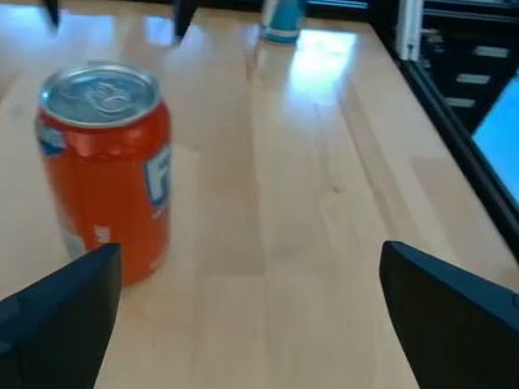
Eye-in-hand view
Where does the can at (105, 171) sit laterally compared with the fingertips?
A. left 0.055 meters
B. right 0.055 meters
A.
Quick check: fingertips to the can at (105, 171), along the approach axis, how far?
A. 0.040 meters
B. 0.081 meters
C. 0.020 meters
B.
